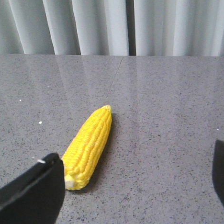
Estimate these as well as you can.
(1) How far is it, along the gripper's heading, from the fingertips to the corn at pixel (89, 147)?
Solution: Around 19.2 cm to go.
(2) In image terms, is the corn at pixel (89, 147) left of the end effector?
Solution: Yes.
